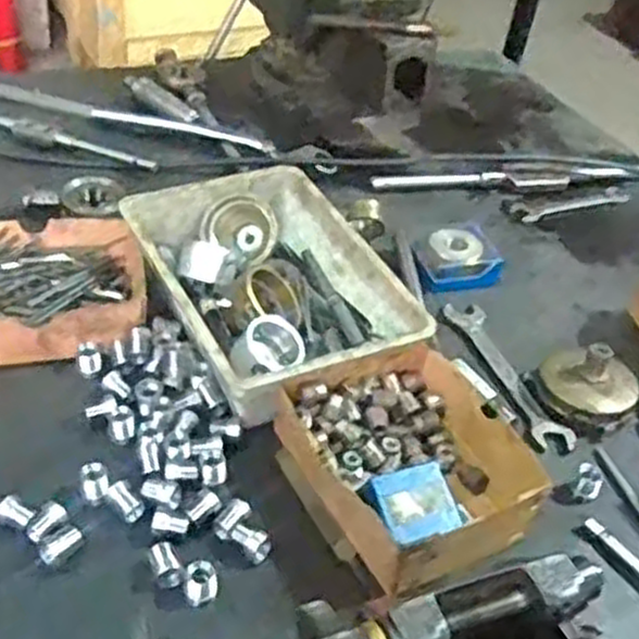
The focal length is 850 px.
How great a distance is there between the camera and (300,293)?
734 mm

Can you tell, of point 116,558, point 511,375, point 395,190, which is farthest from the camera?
point 395,190

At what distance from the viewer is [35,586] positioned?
519 millimetres

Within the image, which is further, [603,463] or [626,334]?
[626,334]

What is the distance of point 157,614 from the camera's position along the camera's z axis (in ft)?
1.67

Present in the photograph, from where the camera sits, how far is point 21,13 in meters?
2.19

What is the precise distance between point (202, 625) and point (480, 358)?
1.124 ft

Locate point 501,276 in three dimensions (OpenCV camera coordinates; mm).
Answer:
(168, -39, 800)

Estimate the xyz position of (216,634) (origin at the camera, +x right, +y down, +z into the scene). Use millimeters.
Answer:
(-62, 190, 508)

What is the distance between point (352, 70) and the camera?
941mm

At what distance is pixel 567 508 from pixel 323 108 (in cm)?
55.1

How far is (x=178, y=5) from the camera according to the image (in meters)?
2.10

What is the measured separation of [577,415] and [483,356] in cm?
9.4

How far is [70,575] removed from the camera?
52.5 cm

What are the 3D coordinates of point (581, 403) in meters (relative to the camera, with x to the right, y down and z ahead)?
(0.204, 0.066, 0.673)

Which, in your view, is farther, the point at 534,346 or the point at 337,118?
the point at 337,118

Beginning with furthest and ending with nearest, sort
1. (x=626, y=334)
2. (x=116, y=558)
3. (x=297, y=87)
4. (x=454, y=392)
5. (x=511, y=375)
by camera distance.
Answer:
(x=297, y=87) > (x=626, y=334) > (x=511, y=375) > (x=454, y=392) > (x=116, y=558)

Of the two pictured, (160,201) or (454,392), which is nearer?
(454,392)

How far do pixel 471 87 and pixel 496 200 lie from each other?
0.30m

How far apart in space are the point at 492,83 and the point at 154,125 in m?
0.47

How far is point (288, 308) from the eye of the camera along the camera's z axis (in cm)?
70.8

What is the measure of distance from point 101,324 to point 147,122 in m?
0.39

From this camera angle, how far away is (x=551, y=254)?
852 mm
